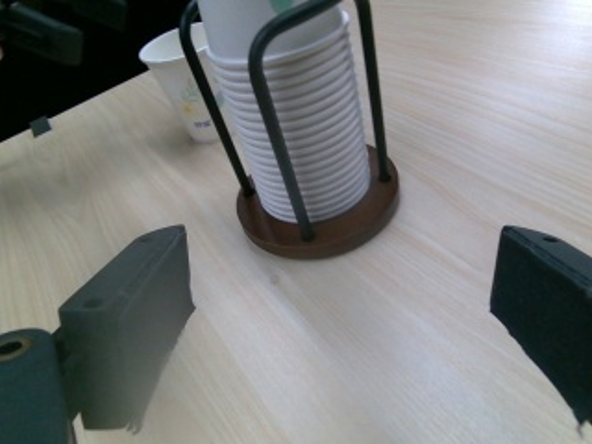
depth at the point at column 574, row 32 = 34.6 centimetres
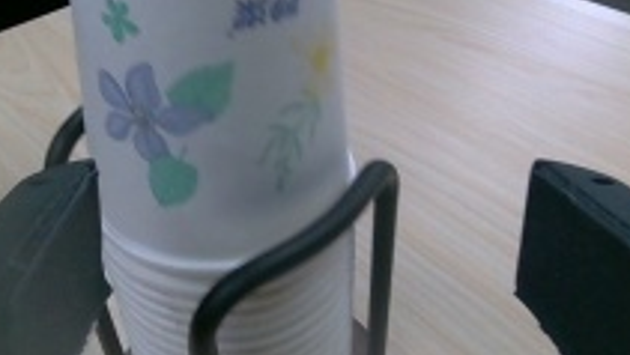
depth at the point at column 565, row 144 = 36.7 centimetres
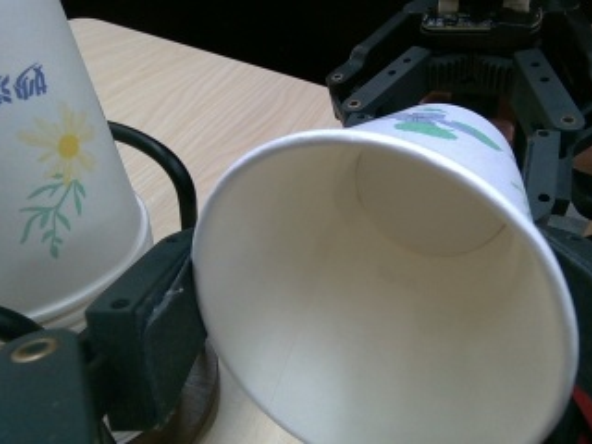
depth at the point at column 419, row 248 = 12.2 centimetres
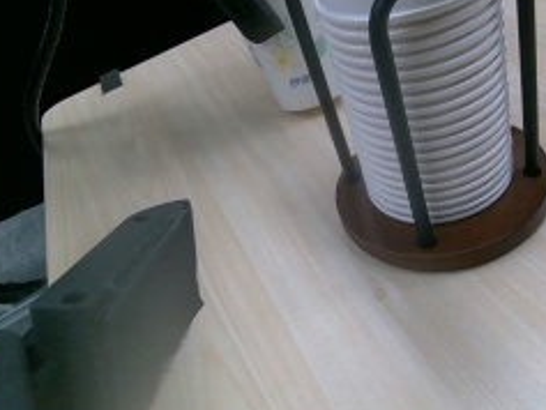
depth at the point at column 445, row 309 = 20.1 centimetres
